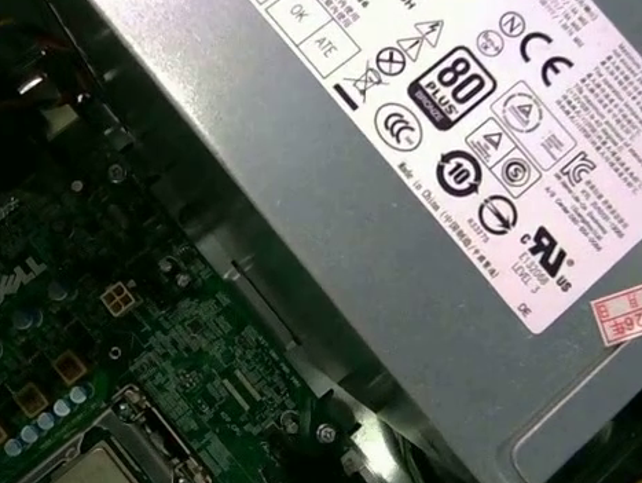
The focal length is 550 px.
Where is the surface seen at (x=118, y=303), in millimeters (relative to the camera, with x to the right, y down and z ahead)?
(-77, 23, 200)

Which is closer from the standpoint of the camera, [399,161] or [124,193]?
[399,161]

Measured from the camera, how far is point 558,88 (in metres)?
0.086

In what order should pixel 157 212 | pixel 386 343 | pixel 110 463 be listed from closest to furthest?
pixel 386 343 < pixel 110 463 < pixel 157 212

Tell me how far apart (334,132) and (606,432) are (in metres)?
0.225

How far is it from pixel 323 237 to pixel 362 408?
0.163 m

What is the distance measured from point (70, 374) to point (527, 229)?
17.6 centimetres

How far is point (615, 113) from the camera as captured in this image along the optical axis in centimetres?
8.7

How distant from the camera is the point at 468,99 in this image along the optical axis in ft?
0.274

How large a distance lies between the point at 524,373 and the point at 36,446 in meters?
0.186

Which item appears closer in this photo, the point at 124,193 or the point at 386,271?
the point at 386,271

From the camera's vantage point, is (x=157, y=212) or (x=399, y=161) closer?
(x=399, y=161)

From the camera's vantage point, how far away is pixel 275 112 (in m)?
0.079

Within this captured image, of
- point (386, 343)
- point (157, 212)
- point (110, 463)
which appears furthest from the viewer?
point (157, 212)

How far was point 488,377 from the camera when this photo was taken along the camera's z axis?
0.259ft

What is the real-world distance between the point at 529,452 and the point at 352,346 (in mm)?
30

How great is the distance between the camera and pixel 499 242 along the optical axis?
8.2 centimetres

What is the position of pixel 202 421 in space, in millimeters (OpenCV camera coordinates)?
(-46, 70, 207)

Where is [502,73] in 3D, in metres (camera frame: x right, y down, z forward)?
(0.027, -0.025, 0.085)

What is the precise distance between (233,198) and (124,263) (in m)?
0.134

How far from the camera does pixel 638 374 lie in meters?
0.082

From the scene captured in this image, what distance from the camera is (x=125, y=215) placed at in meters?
0.211

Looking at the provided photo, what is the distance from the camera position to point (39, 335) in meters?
0.201
